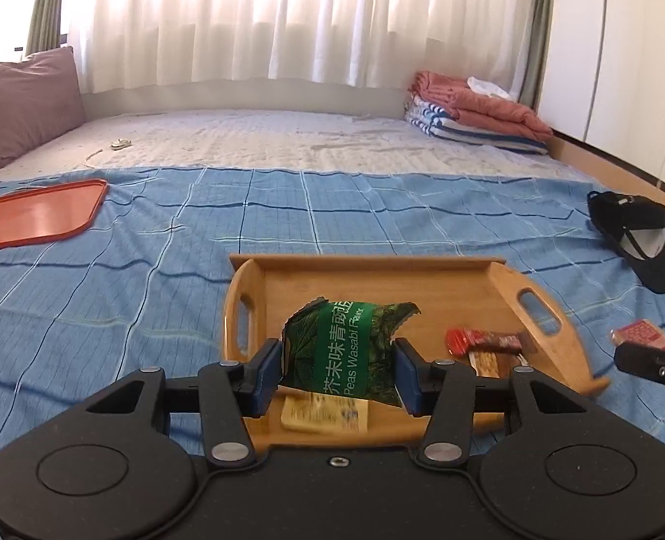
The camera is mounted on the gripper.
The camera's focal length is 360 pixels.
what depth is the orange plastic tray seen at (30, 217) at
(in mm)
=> 484 mm
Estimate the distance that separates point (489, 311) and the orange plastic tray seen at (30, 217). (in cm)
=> 75.1 cm
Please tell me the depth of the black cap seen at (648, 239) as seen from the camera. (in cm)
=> 57.8 cm
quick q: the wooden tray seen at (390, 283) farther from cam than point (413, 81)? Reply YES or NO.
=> NO
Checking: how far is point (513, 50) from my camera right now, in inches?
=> 55.6 in
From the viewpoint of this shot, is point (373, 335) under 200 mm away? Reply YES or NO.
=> YES
